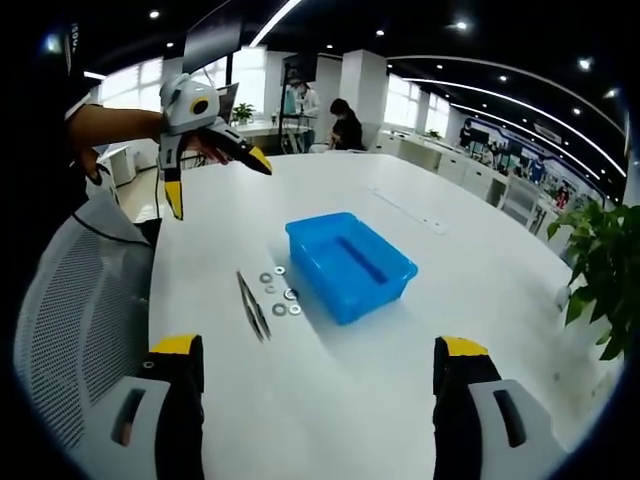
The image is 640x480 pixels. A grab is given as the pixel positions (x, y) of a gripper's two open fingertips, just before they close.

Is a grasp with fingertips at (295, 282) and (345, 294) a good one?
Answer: No

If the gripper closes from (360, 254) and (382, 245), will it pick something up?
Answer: Yes

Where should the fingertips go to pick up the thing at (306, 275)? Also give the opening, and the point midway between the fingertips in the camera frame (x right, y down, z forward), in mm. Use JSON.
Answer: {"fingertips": [[291, 278], [332, 277]], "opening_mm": 53, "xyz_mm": [-13, 44, 273]}

